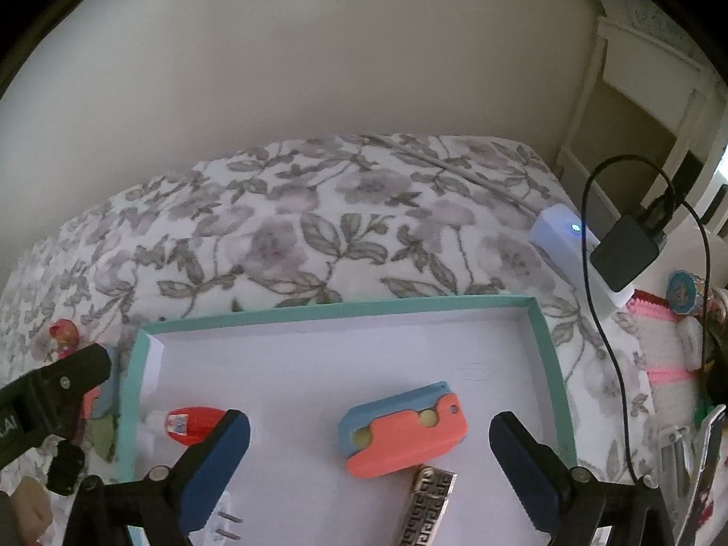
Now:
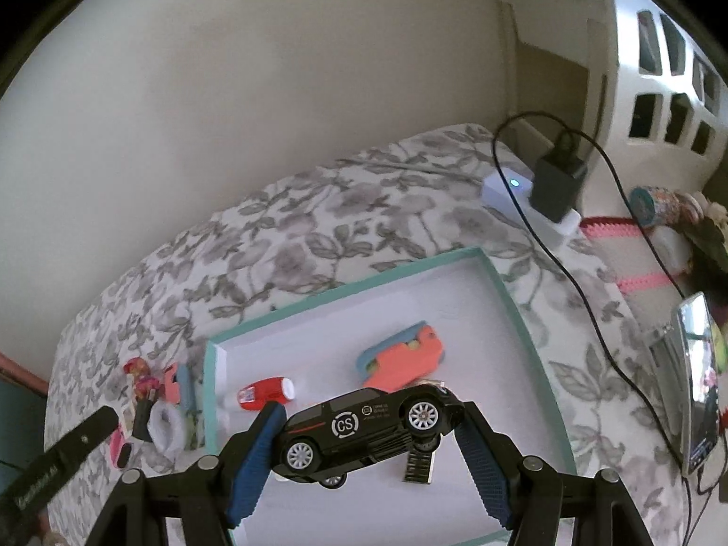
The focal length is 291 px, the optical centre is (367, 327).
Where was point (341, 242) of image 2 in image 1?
[347, 236]
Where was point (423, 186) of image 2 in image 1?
[463, 195]
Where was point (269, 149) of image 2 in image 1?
[286, 103]
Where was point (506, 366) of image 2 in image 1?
hidden
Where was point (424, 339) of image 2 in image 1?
[443, 411]
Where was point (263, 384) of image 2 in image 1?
[202, 415]
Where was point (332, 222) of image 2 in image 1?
[340, 207]
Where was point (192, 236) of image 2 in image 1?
[168, 182]
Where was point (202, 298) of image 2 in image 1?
[153, 263]
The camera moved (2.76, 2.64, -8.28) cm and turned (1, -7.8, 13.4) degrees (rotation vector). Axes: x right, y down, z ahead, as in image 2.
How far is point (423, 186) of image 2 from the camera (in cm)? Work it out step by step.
Same point in image 1: (463, 195)
Lens distortion: too large to triangulate
Depth ≈ 33.3 cm
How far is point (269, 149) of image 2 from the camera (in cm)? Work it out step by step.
Same point in image 1: (286, 103)
Lens distortion: too large to triangulate
Depth ≈ 40.8 cm
